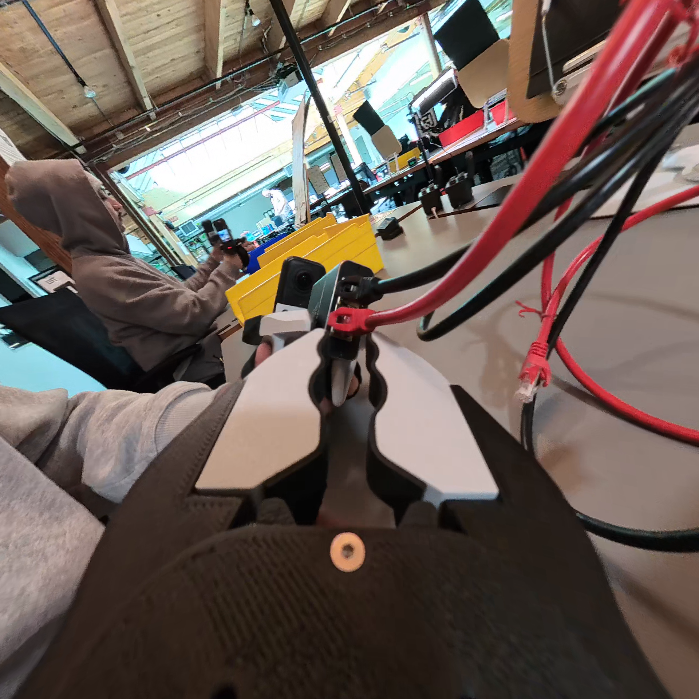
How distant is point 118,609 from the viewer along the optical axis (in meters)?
0.047

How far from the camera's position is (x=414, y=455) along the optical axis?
0.236 feet

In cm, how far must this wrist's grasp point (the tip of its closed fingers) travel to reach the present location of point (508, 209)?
9.3

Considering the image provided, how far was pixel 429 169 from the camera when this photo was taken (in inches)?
85.03

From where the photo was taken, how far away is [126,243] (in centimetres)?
97.5

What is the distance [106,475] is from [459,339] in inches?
14.76

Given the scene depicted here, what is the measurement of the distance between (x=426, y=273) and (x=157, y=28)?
5924mm

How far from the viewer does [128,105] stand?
15.437 ft

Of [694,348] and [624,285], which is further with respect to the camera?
[624,285]

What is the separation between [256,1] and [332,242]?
242.82 inches

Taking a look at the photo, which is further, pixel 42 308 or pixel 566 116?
pixel 42 308

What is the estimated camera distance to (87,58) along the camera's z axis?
139.66 inches

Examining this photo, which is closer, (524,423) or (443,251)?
(524,423)

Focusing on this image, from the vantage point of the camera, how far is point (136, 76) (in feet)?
12.439

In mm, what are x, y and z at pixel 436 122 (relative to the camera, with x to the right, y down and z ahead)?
(773, -2009, 2599)

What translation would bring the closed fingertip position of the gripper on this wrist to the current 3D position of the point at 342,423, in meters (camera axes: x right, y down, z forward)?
(-0.006, 0.075, 0.121)

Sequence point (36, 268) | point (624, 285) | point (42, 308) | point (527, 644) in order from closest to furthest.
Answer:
point (527, 644), point (624, 285), point (42, 308), point (36, 268)

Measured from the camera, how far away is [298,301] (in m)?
0.302

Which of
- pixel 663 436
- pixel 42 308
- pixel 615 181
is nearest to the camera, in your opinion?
pixel 615 181

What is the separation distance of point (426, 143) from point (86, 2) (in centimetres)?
373.4

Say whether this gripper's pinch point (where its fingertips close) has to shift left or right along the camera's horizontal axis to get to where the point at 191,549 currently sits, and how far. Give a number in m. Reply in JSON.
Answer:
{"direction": "left", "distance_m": 0.028}

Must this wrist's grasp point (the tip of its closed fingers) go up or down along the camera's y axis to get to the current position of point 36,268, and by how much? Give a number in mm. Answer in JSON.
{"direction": "up", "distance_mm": 1341}

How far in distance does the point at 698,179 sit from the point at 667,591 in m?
0.389

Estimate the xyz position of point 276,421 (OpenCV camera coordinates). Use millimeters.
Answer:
(-20, 20, 81)

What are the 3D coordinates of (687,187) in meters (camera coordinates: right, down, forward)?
(0.340, -0.163, 0.295)

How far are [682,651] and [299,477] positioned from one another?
5.52 inches

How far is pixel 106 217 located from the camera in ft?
2.849
